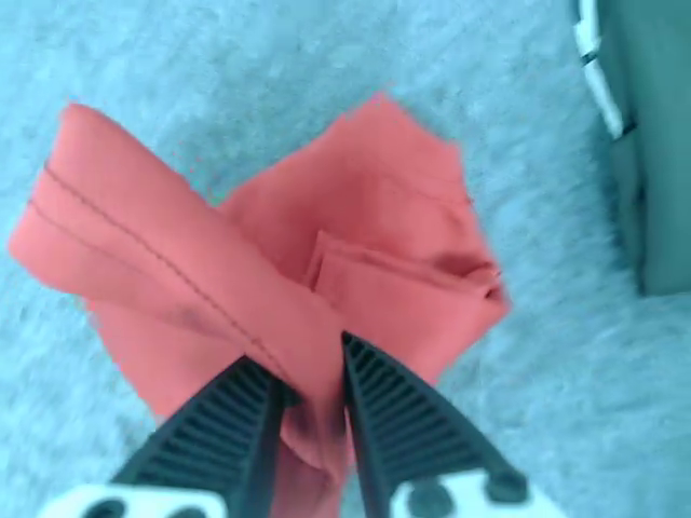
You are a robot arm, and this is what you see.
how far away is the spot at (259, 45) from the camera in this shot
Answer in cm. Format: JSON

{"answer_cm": 25.1}

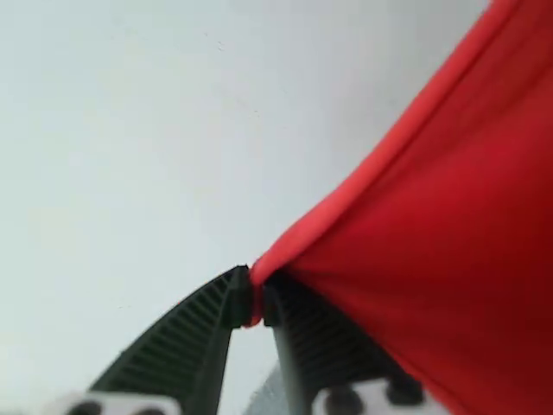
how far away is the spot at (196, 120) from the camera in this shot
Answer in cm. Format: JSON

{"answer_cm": 29.2}

